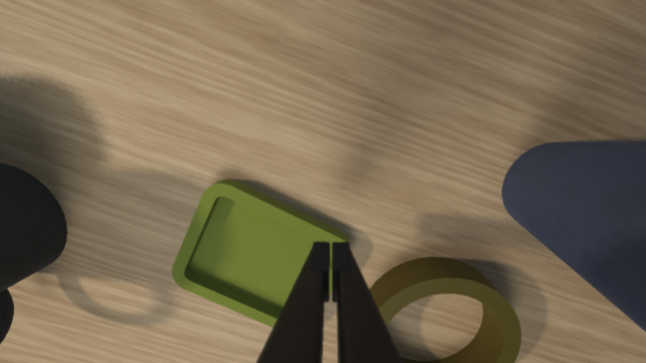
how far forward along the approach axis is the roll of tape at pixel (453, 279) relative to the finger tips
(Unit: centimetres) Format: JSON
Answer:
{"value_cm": 2.4}
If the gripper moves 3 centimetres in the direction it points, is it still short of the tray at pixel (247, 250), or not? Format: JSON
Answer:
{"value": true}
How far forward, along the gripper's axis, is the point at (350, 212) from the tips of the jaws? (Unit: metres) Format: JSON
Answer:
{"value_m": 0.048}
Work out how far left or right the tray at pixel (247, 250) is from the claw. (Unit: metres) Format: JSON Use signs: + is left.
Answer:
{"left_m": 0.055}
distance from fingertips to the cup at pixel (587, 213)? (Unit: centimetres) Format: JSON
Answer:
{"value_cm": 10.5}
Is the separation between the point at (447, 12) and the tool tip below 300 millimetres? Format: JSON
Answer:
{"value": true}
